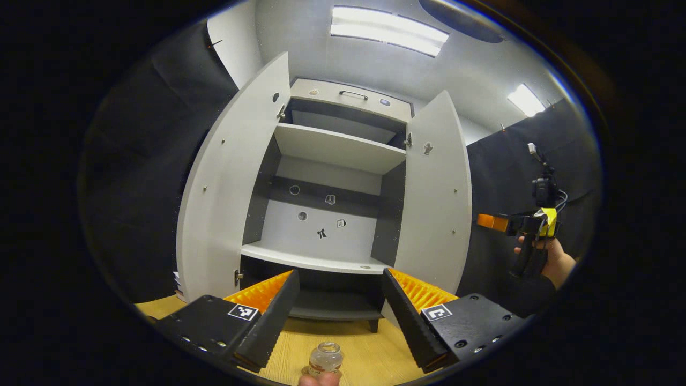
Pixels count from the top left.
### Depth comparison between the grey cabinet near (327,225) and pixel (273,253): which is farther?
The grey cabinet near (327,225) is deeper.

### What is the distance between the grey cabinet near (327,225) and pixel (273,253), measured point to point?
Estimated: 29.1 cm.

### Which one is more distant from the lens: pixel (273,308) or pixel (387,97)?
pixel (387,97)

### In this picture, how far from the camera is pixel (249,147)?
Pixel (249,147) sits about 34.8 cm away.

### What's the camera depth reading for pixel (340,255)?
Around 70.6 cm.

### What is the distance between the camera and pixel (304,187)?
Around 71.6 cm.

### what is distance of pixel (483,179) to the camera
Pixel (483,179) sits about 62.1 cm away.

